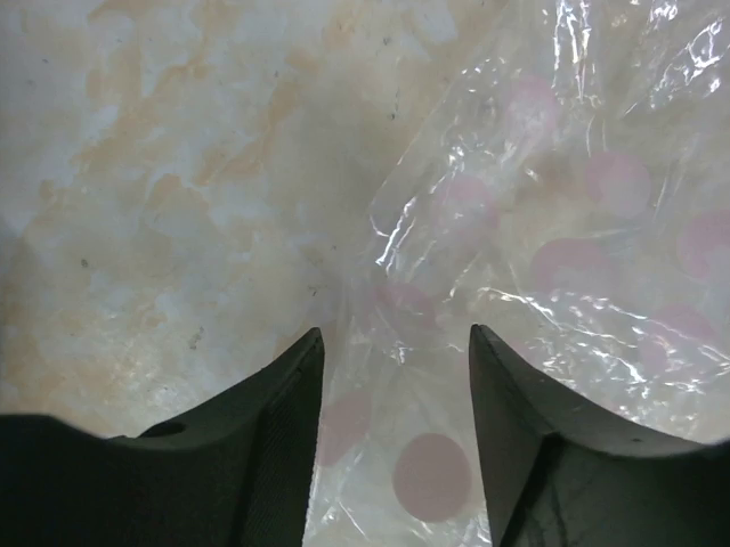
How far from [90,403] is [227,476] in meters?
0.144

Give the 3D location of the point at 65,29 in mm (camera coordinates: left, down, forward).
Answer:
(95, -78, 162)

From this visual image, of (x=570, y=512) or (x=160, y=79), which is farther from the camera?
(x=160, y=79)

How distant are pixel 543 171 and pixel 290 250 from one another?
3.99 inches

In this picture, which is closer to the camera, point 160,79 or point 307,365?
point 307,365

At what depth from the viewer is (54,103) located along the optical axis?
16.5 centimetres

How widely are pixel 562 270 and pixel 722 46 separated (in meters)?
0.112

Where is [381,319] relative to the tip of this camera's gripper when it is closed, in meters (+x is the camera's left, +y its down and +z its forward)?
(0.004, -0.002, 0.040)

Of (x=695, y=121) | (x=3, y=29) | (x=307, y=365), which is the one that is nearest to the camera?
(x=307, y=365)

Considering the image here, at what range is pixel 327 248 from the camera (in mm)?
182

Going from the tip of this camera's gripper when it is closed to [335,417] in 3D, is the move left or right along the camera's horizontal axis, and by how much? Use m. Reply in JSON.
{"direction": "left", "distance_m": 0.022}

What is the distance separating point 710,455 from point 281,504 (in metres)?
0.075

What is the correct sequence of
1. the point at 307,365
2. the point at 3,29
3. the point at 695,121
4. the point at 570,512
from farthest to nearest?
the point at 695,121 > the point at 3,29 > the point at 307,365 > the point at 570,512

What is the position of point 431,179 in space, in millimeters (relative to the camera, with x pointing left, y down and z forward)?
(-25, -35, 183)

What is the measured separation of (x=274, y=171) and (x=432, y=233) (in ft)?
0.203

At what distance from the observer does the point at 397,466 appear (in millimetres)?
198

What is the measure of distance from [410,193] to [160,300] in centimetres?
9.7

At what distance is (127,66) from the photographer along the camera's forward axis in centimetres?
16.6

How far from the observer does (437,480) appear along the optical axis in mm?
201

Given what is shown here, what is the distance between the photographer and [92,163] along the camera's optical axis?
0.169 meters

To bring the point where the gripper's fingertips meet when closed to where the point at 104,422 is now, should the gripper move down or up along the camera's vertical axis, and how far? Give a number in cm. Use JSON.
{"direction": "down", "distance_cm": 3.4}

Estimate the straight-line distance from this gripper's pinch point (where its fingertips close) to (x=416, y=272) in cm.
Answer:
4.4

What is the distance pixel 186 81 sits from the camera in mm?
168

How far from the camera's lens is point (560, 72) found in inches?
7.18

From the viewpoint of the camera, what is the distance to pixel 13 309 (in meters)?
0.173

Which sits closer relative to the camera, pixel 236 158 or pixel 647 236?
pixel 236 158

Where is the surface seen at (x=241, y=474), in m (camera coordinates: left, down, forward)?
(0.017, 0.027, 0.068)
